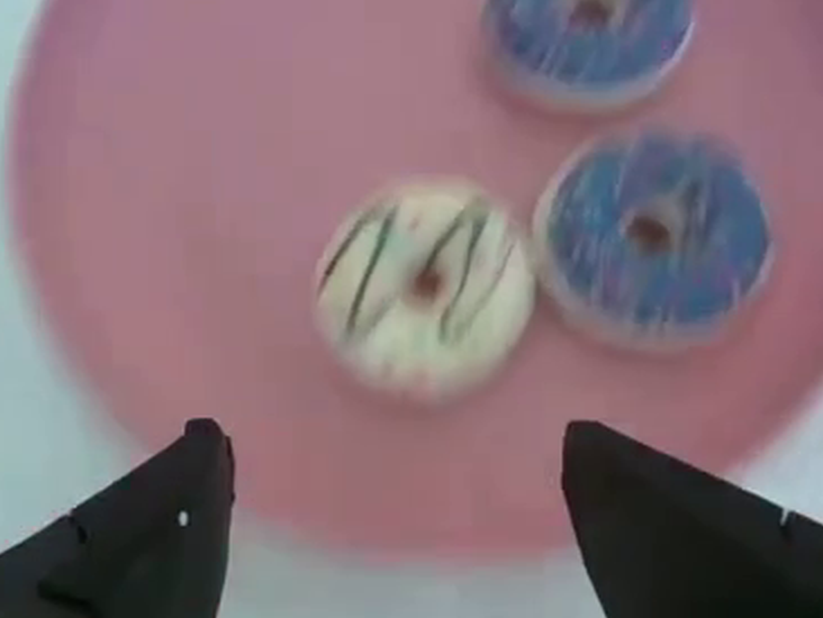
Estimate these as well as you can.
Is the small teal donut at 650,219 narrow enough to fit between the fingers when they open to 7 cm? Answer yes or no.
Yes
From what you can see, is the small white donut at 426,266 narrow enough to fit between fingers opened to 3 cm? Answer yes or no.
No
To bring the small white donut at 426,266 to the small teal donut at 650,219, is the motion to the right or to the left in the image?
right
